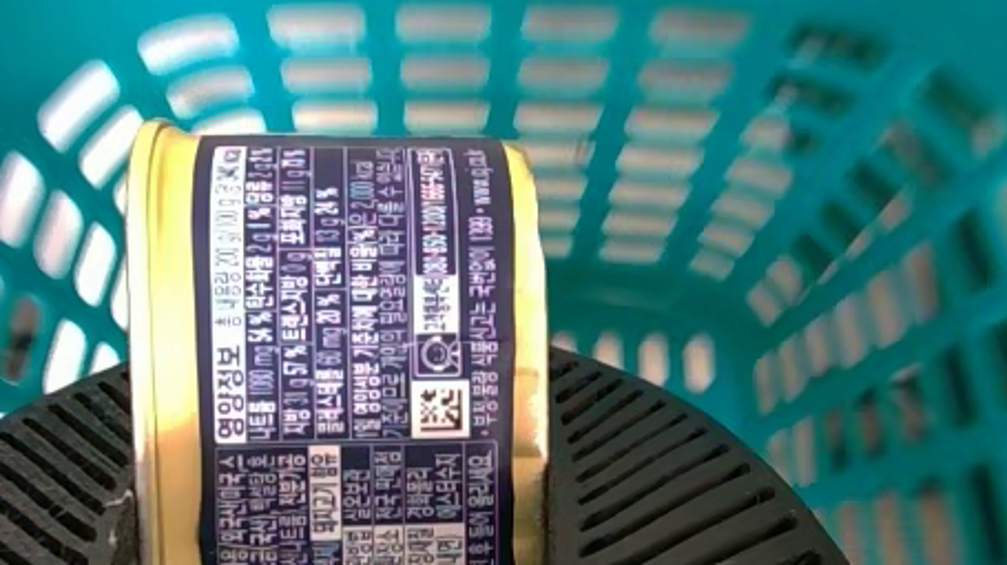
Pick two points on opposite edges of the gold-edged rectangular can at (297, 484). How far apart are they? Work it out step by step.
Real size ≈ 4.9 cm
Edges: (137, 490), (544, 477)
Apparent size = √((544 - 137)² + (490 - 477)²) = 407 px
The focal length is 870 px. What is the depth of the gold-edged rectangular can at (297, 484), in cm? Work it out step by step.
Depth = focal length × real size / apparent size = 870 × 4.9 / 407 = 10.5 cm
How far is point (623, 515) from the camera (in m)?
0.10
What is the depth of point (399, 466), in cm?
10.4
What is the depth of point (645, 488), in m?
0.10
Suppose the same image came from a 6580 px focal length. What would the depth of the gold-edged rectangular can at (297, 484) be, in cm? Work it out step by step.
Depth = focal length × real size / apparent size = 6580 × 4.9 / 407 = 79.2 cm
